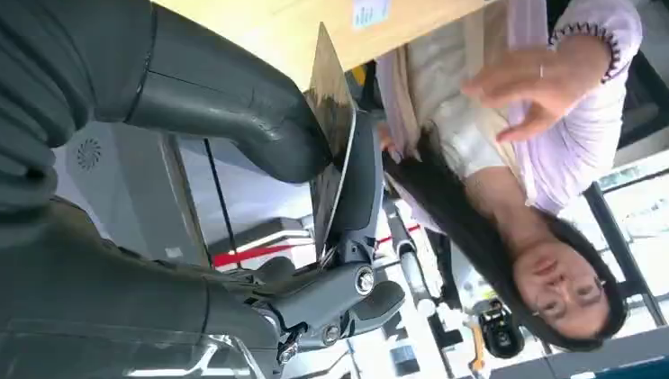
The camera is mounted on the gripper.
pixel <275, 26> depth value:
50.4 centimetres
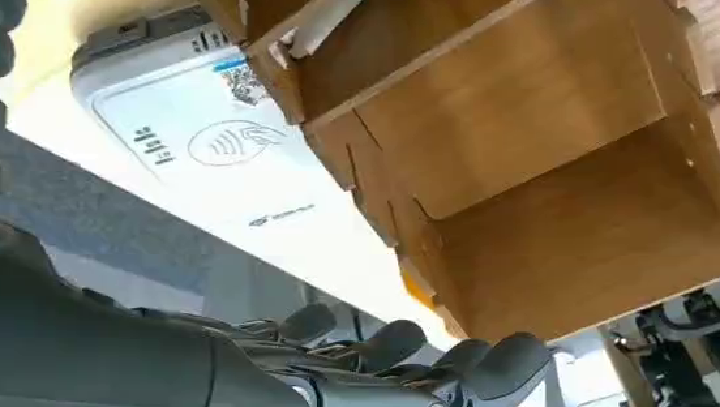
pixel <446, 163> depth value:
22.5 centimetres
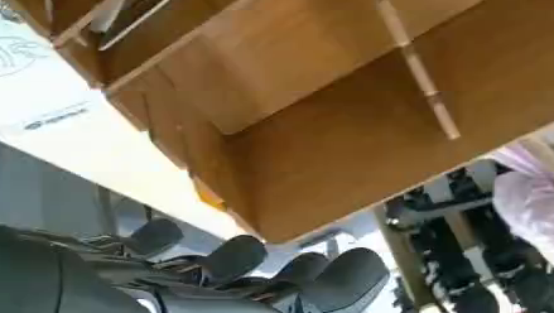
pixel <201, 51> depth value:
23.2 centimetres
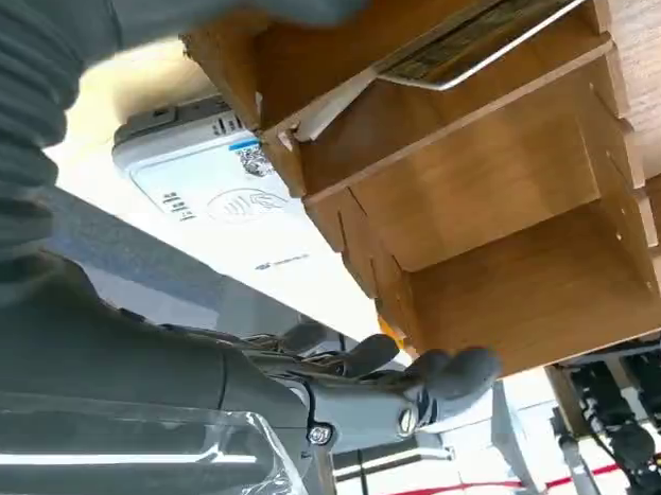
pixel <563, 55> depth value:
12.3 centimetres
